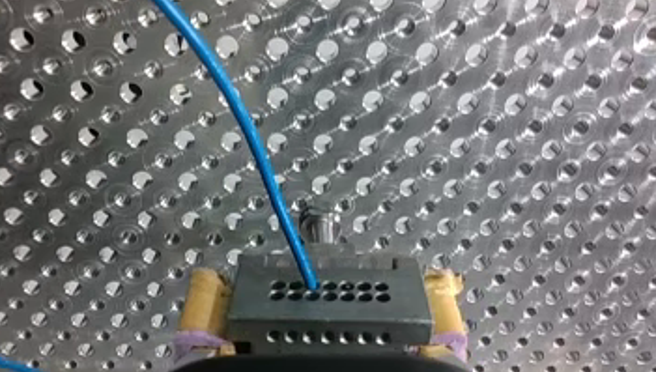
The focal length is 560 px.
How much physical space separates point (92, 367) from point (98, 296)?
0.049 metres

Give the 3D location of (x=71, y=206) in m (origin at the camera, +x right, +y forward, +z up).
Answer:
(-0.117, 0.255, -0.009)

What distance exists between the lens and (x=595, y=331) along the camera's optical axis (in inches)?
11.82

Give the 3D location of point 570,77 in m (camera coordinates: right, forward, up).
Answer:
(0.100, 0.238, 0.045)

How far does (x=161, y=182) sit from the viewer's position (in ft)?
0.825

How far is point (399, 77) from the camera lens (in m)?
0.235

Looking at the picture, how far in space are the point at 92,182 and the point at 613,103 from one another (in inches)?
9.03

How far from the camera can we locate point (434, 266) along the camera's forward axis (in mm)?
278

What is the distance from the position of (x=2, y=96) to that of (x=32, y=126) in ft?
0.052

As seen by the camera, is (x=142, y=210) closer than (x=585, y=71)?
No

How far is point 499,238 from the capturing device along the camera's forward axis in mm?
272

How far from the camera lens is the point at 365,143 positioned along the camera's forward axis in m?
0.247

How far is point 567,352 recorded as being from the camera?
1.005 ft

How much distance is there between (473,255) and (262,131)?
0.119 meters

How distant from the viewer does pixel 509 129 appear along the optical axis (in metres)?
0.247

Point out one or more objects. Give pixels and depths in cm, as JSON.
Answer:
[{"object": "grey connector", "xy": [328, 324], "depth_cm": 11.9}]

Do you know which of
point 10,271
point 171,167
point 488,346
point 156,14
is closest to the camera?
point 156,14

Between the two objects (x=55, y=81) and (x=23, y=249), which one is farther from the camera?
(x=23, y=249)
